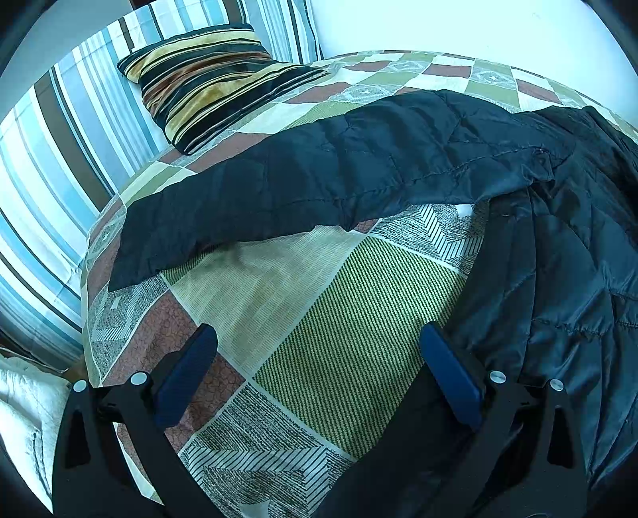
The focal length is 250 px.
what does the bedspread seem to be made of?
some kind of woven fabric
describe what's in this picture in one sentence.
a dark puffy jacket is spread out on a bed with a patchwork-patterned cover, with striped cushions or fabric behind it and gripper jaws in the foreground.
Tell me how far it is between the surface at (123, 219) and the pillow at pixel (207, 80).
approx. 0.325 metres
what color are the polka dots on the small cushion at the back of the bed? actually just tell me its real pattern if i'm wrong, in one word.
striped
